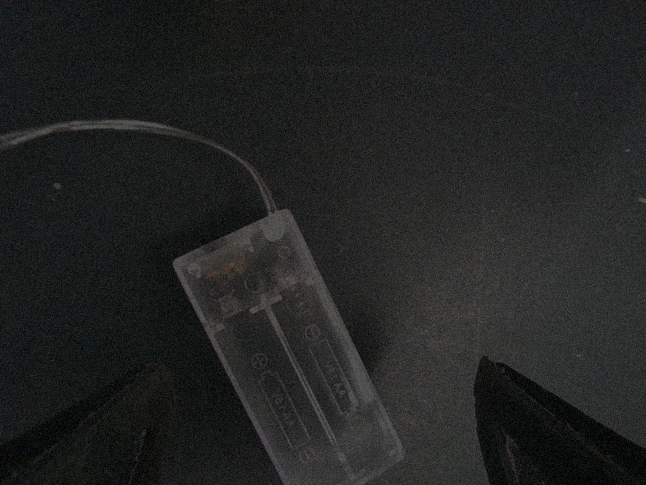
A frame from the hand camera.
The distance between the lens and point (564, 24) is 14.2 cm.
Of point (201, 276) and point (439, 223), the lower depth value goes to point (201, 276).
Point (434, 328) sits 12.8 cm from the camera.
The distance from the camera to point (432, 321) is 12.8 cm.
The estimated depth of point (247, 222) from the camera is 11.7 cm.
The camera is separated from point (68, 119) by 10.7 cm.
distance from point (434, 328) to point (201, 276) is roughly 7.5 cm
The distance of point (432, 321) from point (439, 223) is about 3.2 cm.
